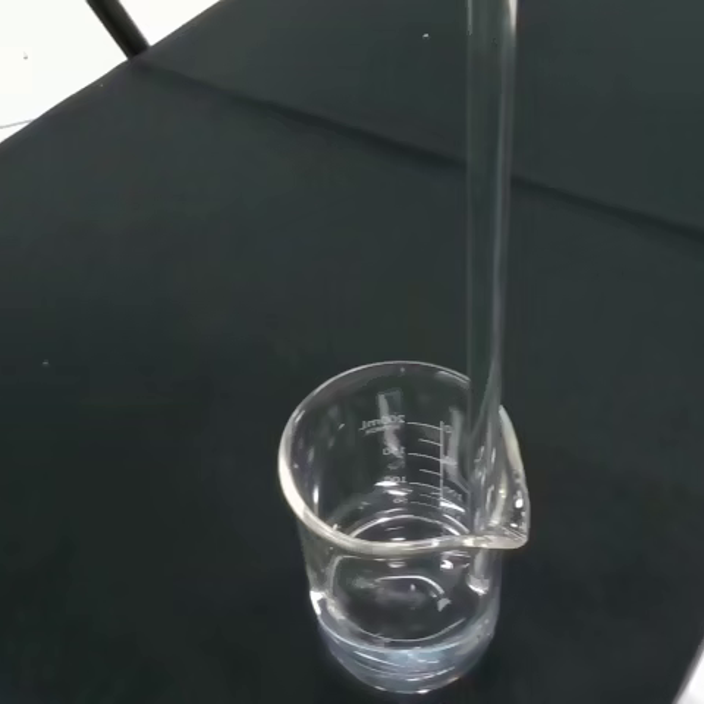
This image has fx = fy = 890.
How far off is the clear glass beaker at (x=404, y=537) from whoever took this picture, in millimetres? 315 millimeters
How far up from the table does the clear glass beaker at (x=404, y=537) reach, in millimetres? 95 millimeters
